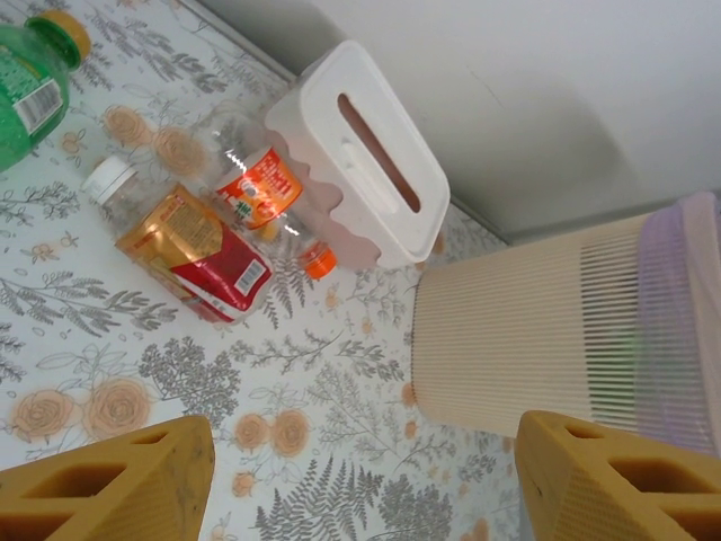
**Question:** Out of the orange label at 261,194 and the flowered table cover at 329,451, which is farther from where the gripper's fingertips are?
**Answer:** flowered table cover

**Question:** If the goal is to move the gripper away from the white cap at 114,171, is the correct sideways direction left or right?
**Answer:** right

**Question:** To keep away from the green bottle, should the gripper head left or head right?
**Answer:** right

**Question:** Toward the orange label in the image: is the green bottle moved up or down?
**Answer:** down

**Question:** To get the flowered table cover at 329,451 over to the white cap at 114,171, would it have to move closer to the camera or farther from the camera?
**Answer:** closer

**Question:** For the green bottle to reach the flowered table cover at 329,451, which depth direction relative to the camera is needed: farther or closer?
**Answer:** farther

